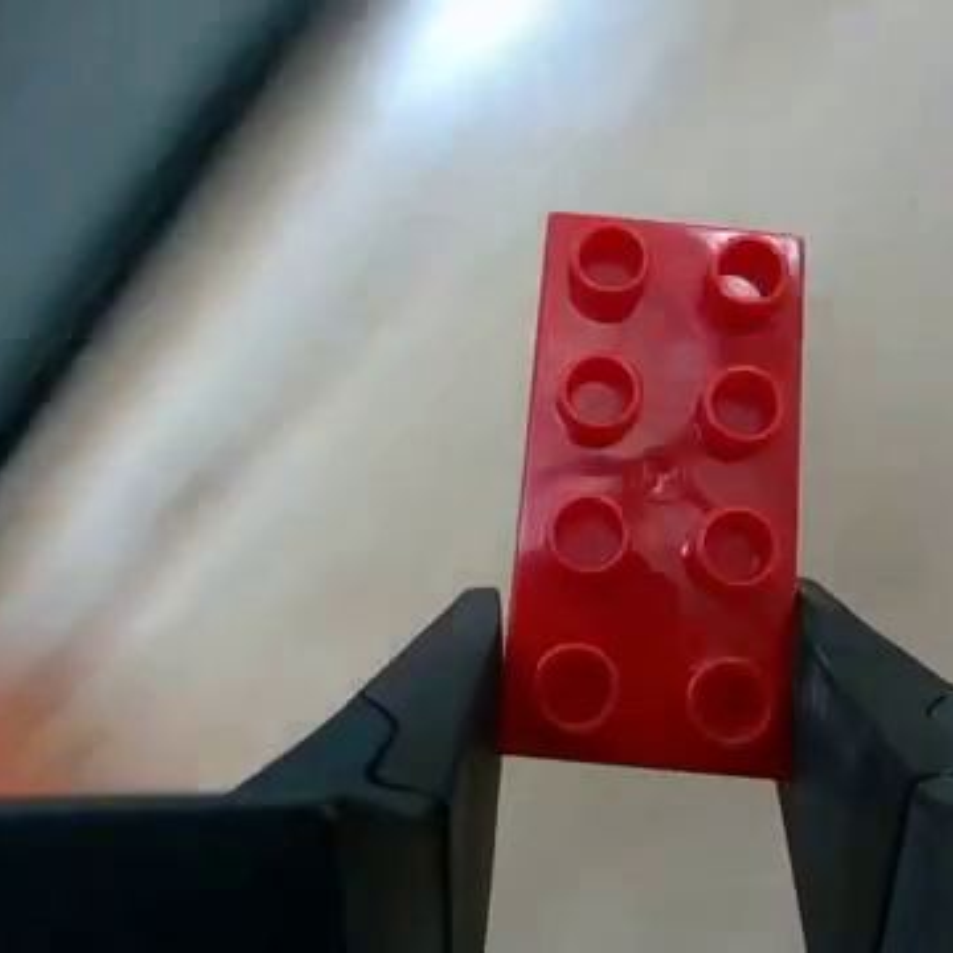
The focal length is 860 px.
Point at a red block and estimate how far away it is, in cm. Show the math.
Location: (647, 673)
Opposite edges: (642, 764), (687, 226)
Size in the image = sqrt((687 - 642)**2 + (764 - 226)**2) = 540 px
Actual size ~ 6.0 cm
Depth = focal length * actual size / size in the image = 860 * 6.0 / 540 = 9.6 cm
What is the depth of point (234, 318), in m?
0.282
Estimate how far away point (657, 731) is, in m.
0.087
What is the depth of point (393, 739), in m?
0.066
